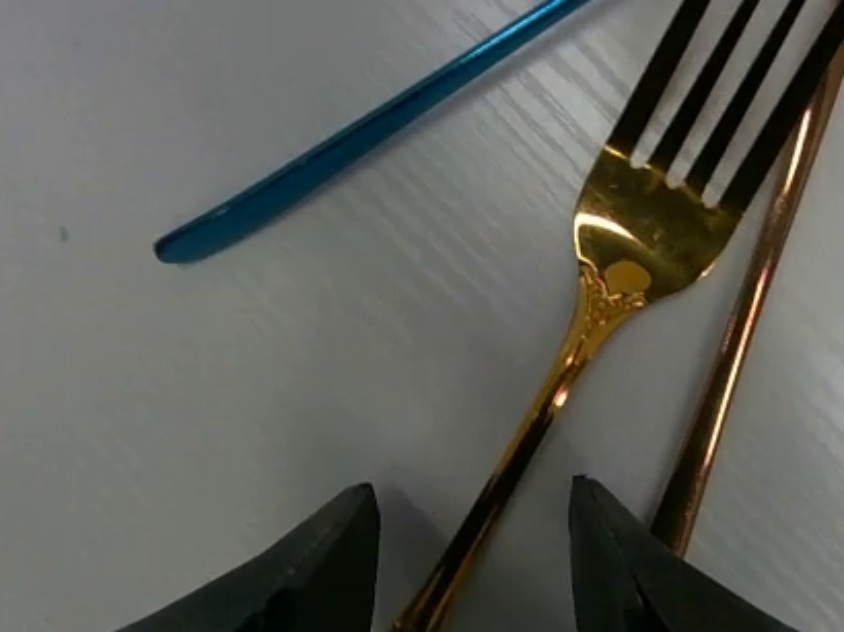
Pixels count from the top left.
Q: After rotating this photo by 360 degrees, is the blue stick at [437, 83] to the left or right of the gold fork at [633, 248]?
Options: right | left
A: left
Q: Suppose the blue stick at [437, 83] was accidentally set down in the gold fork at [633, 248]'s spot. To return it, should it go right or left in this view?
Options: right | left
A: left
Q: If this image loads line by line from the top down, which of the blue stick at [437, 83] or the gold fork at [633, 248] appears on screen first?
Options: the gold fork | the blue stick
A: the blue stick
